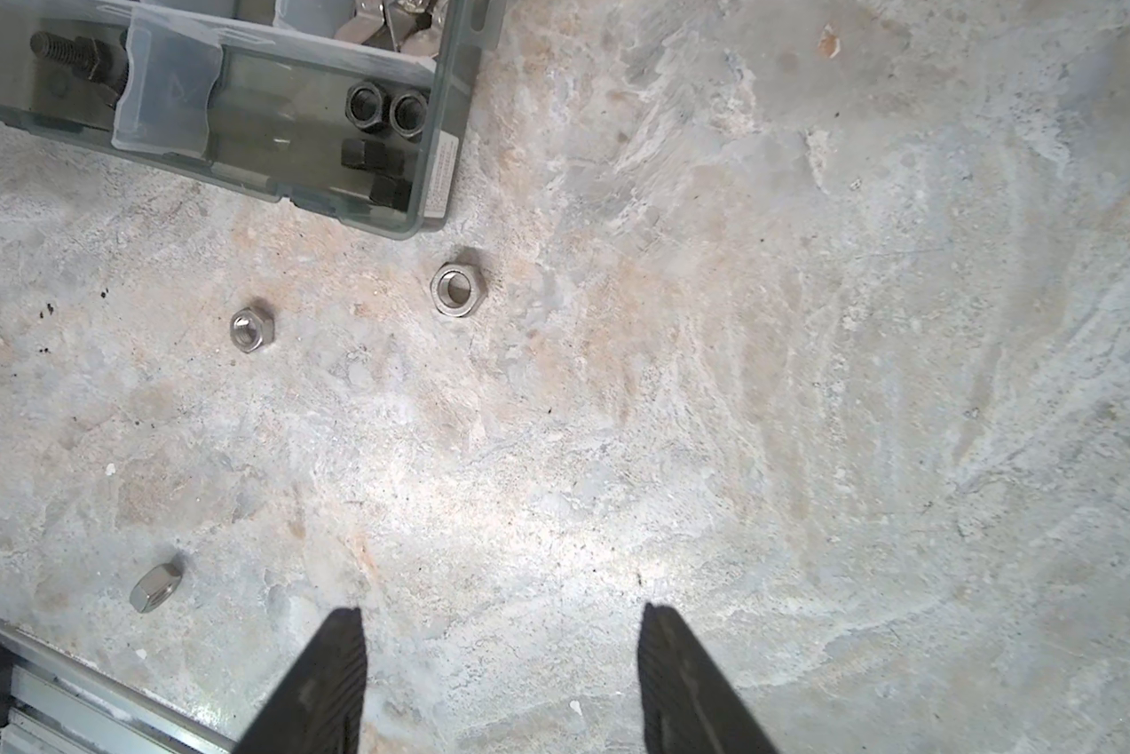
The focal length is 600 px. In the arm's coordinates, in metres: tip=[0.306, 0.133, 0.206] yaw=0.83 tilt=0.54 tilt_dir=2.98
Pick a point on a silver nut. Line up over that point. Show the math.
Silver nut: pixel (454, 284)
Going straight down, the gripper lands at: (620, 406)
Offset right in the image ≈ -0.082 m
Offset up in the image ≈ 0.054 m
Image right, in the arm's axes = (cos(yaw), sin(yaw)) = (cos(0.83), sin(0.83)) = (0.675, 0.738)
Image up, in the arm's axes = (-sin(yaw), cos(yaw)) = (-0.738, 0.675)
Move = offset right × image right + offset up × image up = -0.082 × (0.675, 0.738) + 0.054 × (-0.738, 0.675) = (-0.095, -0.024) m
Target = tip + move = (0.306, 0.133) + (-0.095, -0.024) = (0.211, 0.109) m
Distance to move = √((-0.095)² + (-0.024)²) = 0.098 m
Lined up before moving (within 0.02 m)? 0.098 ≥ 0.02, so no
